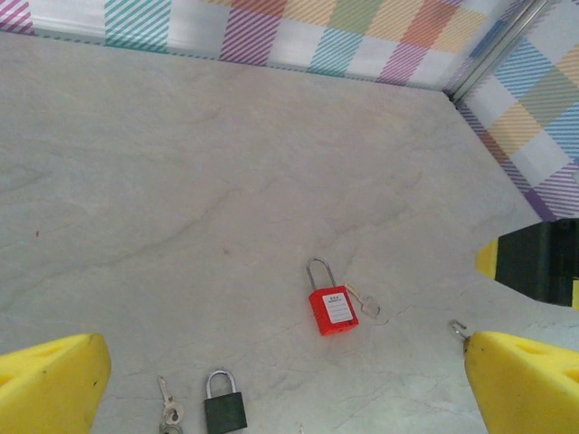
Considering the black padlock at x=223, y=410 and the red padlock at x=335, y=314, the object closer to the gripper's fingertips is the black padlock.
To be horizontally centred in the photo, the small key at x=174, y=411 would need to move right.
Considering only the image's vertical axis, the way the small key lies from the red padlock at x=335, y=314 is down.
